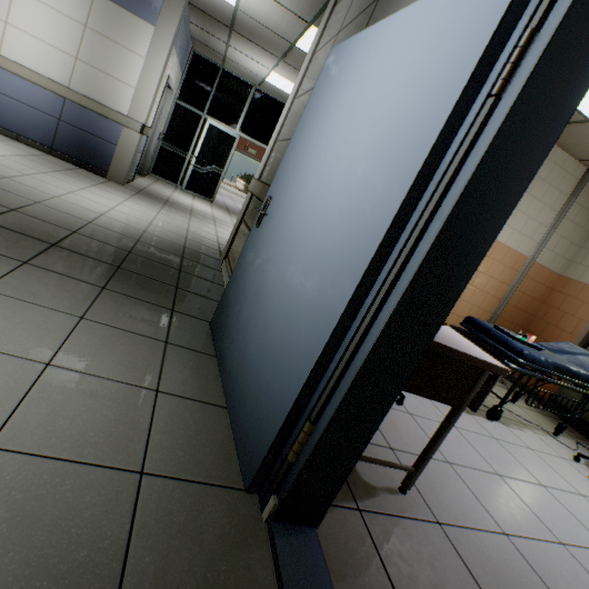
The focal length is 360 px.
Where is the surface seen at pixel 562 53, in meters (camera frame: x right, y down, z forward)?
(0.72, -0.65, 0.97)

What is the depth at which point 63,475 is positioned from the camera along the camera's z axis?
118cm

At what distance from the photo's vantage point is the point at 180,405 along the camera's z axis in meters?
1.76

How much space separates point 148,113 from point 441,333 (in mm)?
6337

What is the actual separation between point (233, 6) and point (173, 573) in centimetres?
672

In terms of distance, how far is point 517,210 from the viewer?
17.1ft

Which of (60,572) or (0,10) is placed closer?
(60,572)

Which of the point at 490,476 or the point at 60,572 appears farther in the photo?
the point at 490,476

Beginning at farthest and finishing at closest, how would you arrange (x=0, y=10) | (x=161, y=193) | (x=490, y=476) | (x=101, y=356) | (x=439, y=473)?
1. (x=161, y=193)
2. (x=0, y=10)
3. (x=490, y=476)
4. (x=439, y=473)
5. (x=101, y=356)

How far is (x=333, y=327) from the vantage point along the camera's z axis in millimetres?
1246

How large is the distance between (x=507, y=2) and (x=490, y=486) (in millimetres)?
2670

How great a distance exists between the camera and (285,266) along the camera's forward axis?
177 centimetres

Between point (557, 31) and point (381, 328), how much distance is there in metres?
0.93

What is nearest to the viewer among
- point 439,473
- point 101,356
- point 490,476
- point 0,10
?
point 101,356

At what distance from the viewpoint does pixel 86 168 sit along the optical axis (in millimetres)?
6089

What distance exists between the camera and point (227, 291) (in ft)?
8.27

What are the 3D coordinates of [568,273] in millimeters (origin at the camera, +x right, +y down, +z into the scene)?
(4287, -333, 5735)

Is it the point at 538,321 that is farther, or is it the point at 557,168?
the point at 538,321

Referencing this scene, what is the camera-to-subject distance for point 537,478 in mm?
2947

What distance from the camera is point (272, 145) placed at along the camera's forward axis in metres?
4.03

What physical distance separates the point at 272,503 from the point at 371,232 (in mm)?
1078

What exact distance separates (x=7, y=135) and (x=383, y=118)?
22.7ft

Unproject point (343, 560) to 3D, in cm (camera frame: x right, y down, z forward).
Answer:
(19, 102, 140)
